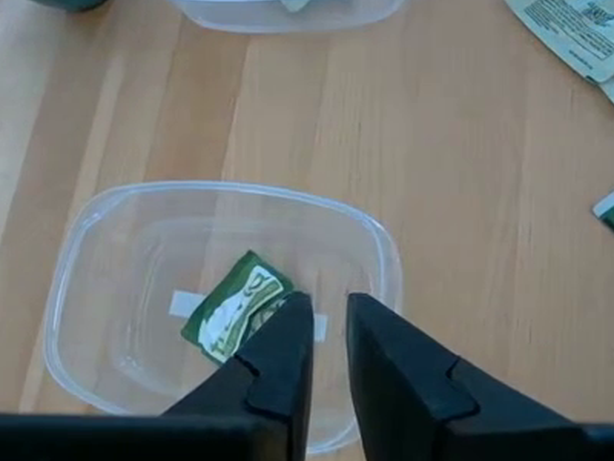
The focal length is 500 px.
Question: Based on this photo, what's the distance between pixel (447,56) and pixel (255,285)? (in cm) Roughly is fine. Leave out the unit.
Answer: 14

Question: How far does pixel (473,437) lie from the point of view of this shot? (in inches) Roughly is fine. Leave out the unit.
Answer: 2

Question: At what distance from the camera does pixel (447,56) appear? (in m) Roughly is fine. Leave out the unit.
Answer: 0.24

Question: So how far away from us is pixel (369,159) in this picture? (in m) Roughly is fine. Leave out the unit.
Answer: 0.24

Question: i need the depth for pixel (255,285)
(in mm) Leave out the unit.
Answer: 219

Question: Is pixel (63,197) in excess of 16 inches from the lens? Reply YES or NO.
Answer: NO

